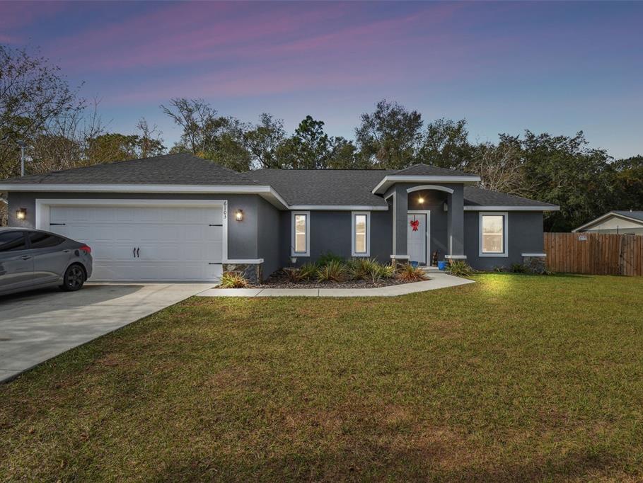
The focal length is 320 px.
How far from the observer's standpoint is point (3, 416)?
2602mm

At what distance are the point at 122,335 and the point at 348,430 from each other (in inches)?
148

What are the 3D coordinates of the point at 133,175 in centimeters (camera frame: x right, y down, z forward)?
(-551, -192, 963)

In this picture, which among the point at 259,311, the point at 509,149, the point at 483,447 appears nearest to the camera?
the point at 483,447

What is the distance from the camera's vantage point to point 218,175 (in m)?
9.80

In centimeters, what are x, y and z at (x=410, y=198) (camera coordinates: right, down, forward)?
(370, -177, 1334)

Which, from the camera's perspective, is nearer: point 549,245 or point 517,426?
point 517,426

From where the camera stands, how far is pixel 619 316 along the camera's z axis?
5.79m

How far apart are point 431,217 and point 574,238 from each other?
6837 mm

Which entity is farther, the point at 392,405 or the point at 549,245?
the point at 549,245

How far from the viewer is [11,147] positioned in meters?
14.0

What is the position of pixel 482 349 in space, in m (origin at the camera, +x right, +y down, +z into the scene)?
(2.04, 1.36, 4.07)

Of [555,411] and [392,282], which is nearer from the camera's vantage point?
[555,411]

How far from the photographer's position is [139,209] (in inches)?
378

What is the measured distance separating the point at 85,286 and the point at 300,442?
905cm

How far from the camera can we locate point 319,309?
6.26 metres

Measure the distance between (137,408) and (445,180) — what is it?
444 inches

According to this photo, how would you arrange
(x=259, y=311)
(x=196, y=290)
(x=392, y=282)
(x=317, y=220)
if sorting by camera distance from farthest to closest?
(x=317, y=220) > (x=392, y=282) > (x=196, y=290) > (x=259, y=311)

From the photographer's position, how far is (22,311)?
5.94m

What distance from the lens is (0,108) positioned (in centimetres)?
1201

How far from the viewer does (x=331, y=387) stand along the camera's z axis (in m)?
3.09

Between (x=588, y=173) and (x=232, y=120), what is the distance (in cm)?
3010

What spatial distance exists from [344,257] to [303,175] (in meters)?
5.22
